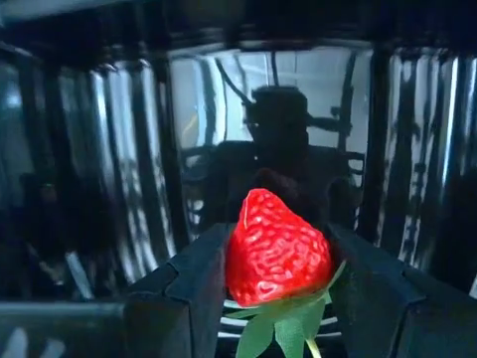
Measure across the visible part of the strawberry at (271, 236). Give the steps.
True size: about 3.1 cm
Edge pixels: (261, 189), (285, 297)
Apparent size = sqrt((285 - 261)^2 + (297 - 189)^2) = 111 px
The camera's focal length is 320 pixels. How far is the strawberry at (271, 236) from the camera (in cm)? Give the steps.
Depth = focal length * true size / apparent size = 320 * 3.1 / 111 = 8.9 cm
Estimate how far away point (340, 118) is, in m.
0.11
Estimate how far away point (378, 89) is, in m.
0.11
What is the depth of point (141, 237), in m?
0.12
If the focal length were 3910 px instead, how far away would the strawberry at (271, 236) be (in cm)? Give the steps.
Depth = focal length * true size / apparent size = 3910 * 3.1 / 111 = 109.2 cm
